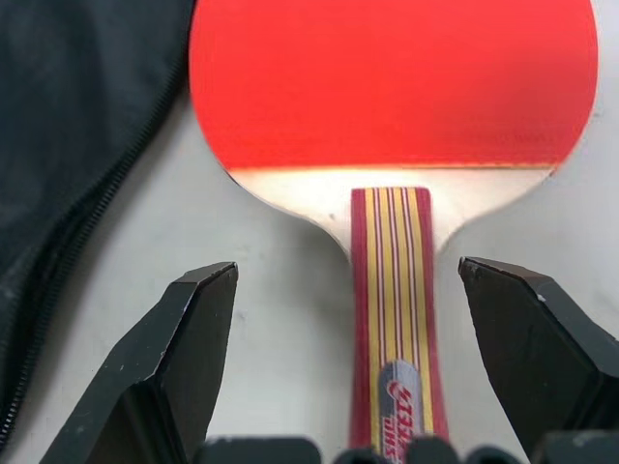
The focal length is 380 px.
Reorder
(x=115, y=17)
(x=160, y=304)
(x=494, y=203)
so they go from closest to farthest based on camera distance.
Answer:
(x=160, y=304), (x=494, y=203), (x=115, y=17)

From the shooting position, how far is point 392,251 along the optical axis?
11.3 cm

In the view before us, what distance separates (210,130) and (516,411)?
4.63 inches

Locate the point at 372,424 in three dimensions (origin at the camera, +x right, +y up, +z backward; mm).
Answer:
(17, -50, -97)

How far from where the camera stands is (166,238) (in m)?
0.151

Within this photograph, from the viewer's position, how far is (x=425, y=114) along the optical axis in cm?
13.0

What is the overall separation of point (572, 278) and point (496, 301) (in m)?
0.067

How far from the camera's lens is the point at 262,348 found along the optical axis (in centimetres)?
14.1

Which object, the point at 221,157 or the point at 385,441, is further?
the point at 221,157

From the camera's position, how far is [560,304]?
0.071 meters

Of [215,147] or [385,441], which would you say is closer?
[385,441]

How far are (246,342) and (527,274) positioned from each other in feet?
0.320

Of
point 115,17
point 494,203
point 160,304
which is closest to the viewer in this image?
point 160,304

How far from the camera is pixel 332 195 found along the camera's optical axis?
4.87 inches

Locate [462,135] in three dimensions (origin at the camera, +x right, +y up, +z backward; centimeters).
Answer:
(5.3, 3.2, -12.7)

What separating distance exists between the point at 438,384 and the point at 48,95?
0.187 meters

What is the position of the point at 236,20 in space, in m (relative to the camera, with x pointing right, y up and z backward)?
(-0.025, 0.079, -0.141)

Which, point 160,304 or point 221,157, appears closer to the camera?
point 160,304

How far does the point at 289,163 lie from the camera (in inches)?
5.08

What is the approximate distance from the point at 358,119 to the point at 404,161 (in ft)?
0.074

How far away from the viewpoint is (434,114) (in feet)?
0.425

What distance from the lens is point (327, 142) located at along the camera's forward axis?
0.430 ft
